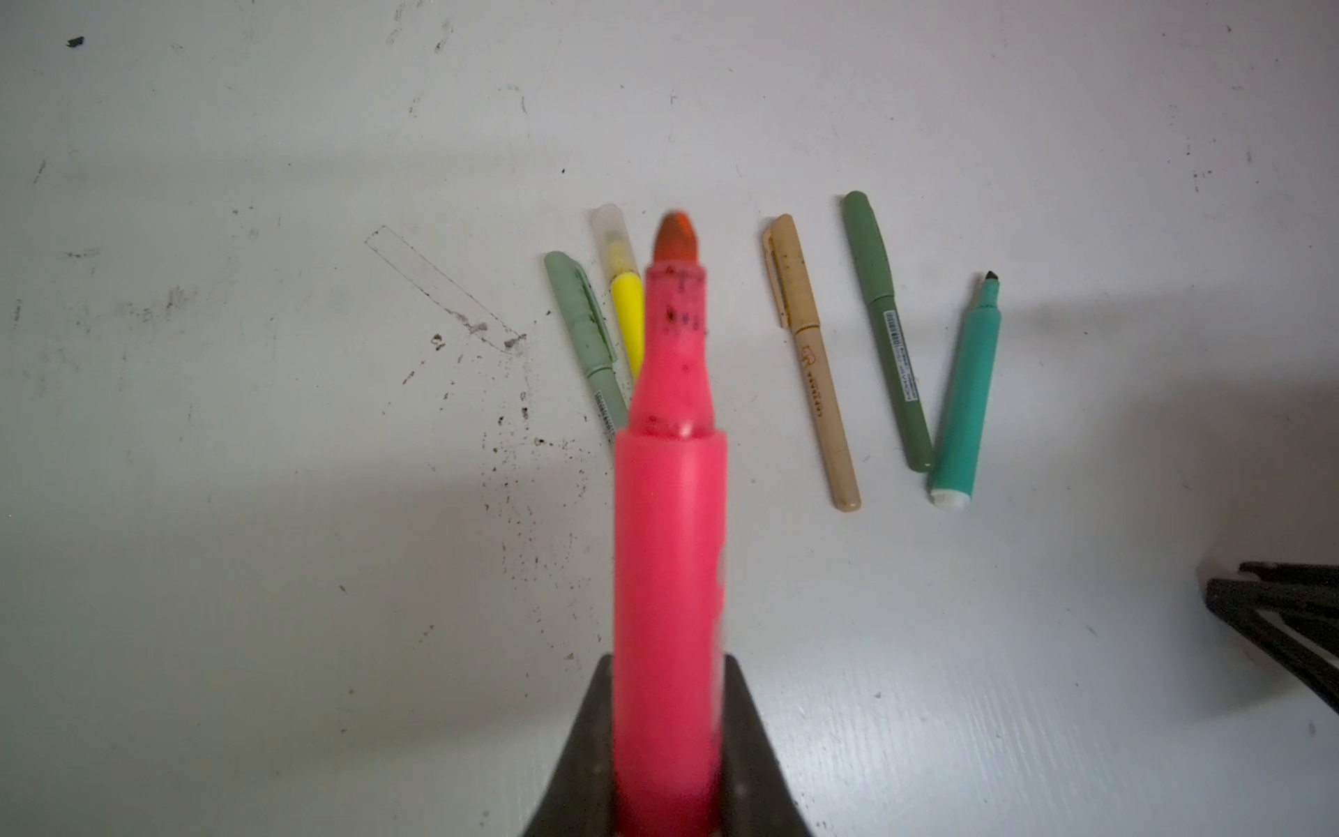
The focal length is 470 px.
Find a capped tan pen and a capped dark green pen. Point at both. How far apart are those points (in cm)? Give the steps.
Capped tan pen: pixel (812, 362), depth ≈ 21.4 cm
Capped dark green pen: pixel (885, 326), depth ≈ 22.3 cm
Offset across the image ≈ 4.2 cm
Depth offset = 22.3 − 21.4 = 0.9 cm
Total distance = √(offset across the image² + depth offset²) = √(4.2² + 0.9²) = 4.3 cm
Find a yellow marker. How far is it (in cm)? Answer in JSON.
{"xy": [628, 312], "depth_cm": 21.0}
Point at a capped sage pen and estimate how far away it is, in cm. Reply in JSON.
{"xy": [582, 318], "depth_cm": 20.5}
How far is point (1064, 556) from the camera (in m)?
0.212
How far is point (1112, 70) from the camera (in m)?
0.307
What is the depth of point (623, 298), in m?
0.211
